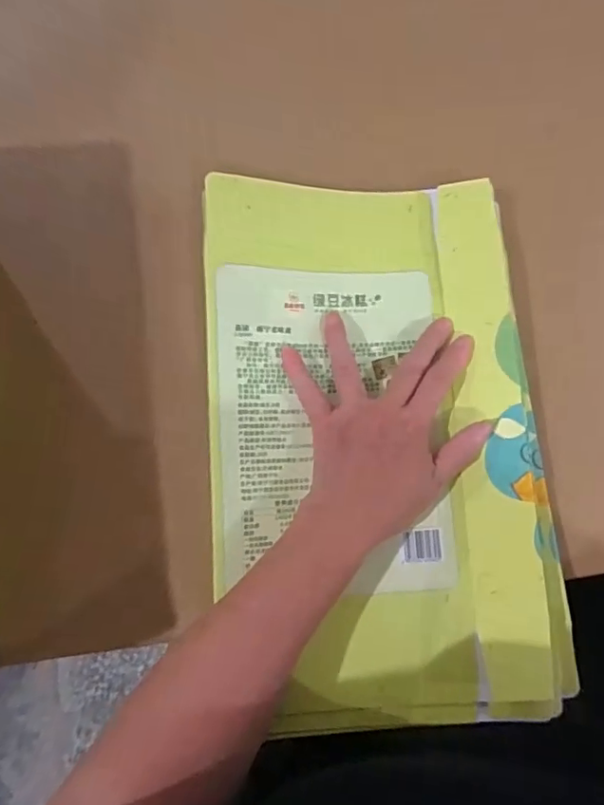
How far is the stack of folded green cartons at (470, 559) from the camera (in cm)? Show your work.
Endpoints: (364, 191), (400, 726)
Real size ≈ 38.1 cm
Size in the image = √((400 - 364)² + (726 - 191)²) = 536 px
Focal length ≈ 540 px
Depth = focal length · real size / size in the image = 540 · 38.1 / 536 = 38.4 cm
